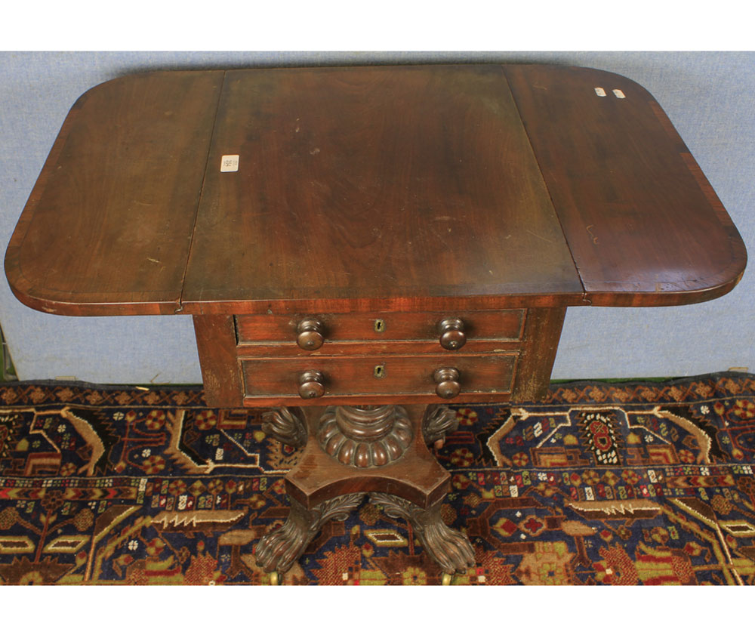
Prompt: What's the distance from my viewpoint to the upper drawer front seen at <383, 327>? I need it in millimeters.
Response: The depth is 1274 millimeters.

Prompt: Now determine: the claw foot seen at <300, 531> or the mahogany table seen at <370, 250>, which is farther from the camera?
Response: The claw foot is the more distant one.

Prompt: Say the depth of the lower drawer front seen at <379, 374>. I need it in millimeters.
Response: About 1330 millimeters from the camera.

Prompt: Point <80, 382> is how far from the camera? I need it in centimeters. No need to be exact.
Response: Depth: 190 centimeters.

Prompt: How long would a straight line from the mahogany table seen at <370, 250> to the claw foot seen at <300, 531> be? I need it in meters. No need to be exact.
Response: They're about 0.57 meters apart.

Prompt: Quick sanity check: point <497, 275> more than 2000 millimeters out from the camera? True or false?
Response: false

